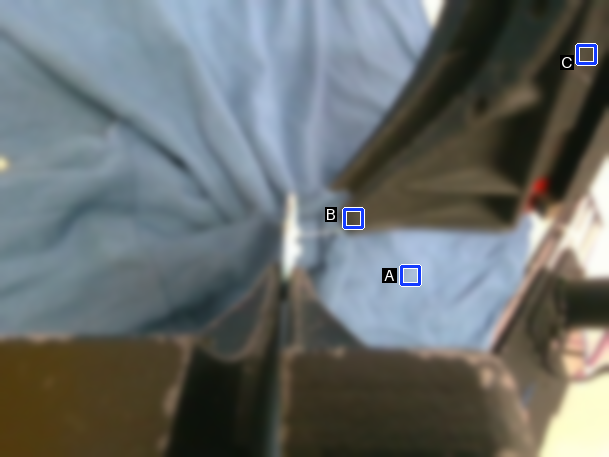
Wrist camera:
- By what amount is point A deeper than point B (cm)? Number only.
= 13.3
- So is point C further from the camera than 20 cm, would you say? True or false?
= false
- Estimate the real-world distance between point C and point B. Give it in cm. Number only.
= 9.7
